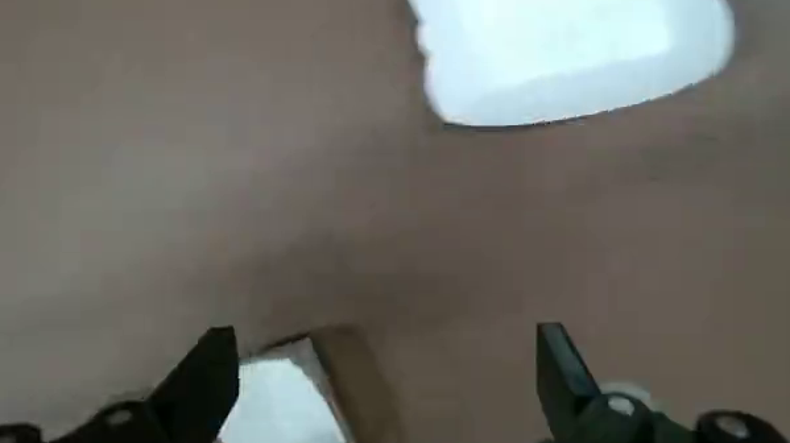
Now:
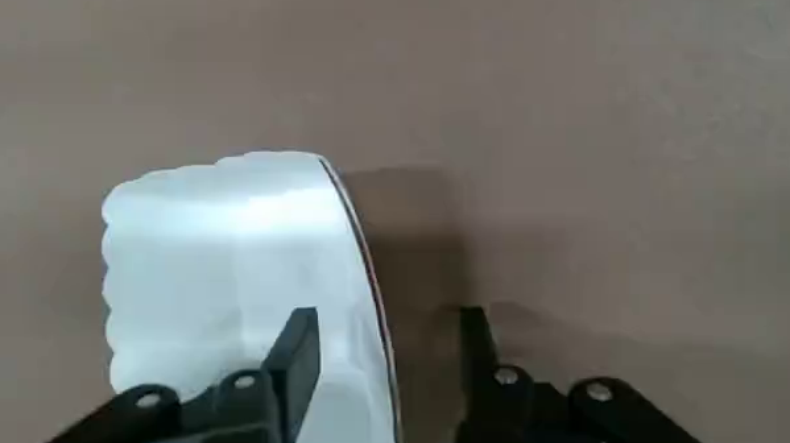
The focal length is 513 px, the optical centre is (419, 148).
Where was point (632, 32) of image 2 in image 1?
[425, 248]
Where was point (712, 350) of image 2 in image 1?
[488, 381]
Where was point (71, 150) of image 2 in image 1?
[164, 336]
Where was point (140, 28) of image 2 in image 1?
[181, 268]
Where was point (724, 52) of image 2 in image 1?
[466, 253]
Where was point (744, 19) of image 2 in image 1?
[471, 237]
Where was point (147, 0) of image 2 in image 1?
[180, 253]
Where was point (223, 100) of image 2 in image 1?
[239, 301]
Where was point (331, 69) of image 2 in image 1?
[289, 279]
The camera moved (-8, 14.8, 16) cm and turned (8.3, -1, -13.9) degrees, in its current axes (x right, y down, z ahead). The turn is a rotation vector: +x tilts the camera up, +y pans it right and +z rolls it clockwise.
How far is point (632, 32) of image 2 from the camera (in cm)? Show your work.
Same point in image 1: (425, 248)
Lens distortion: small
With the camera's turn undone = (425, 248) rotated by (-8.3, 1, 13.9) degrees = (400, 327)
Disparity in y = 327 - 32 = 295 px
Pixels from centre = 327 - 148 = 179 px
Depth = (focal length × move down - pixels from centre × move ahead) / disparity = (513 × 14.8 - 179 × 16) / 295 = (7592.4 - 2864) / 295 = 4728.4 / 295 = 16.0 cm
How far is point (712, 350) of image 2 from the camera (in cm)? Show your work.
Same point in image 1: (488, 381)
Lens distortion: small
With the camera's turn undone = (488, 381) rotated by (-8.3, 1, 13.9) degrees = (431, 490)
Disparity in x = 431 - 712 = -281 px
Pixels from centre = 431 - 419 = 12 px
Depth = (focal length × move right - pixels from centre × move ahead) / disparity = (513 × (-8) - 12 × 16) / (-281) = (-4104 - 192) / (-281) = -4296 / (-281) = 15.3 cm
